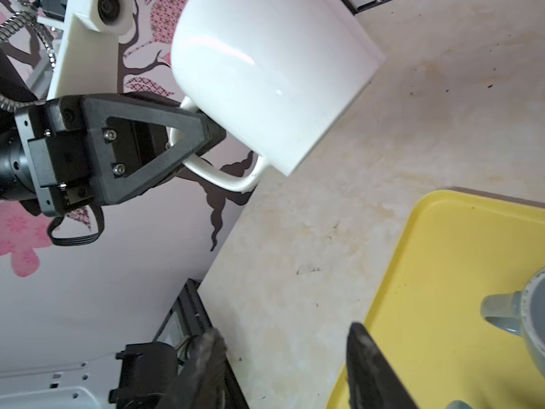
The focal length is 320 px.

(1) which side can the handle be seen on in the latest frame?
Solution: right
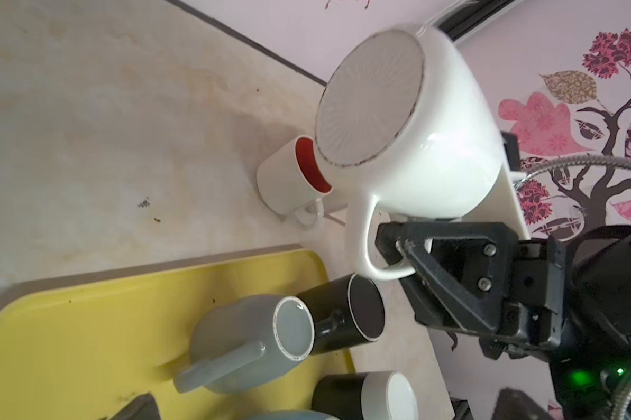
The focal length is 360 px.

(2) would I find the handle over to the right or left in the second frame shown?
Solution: left
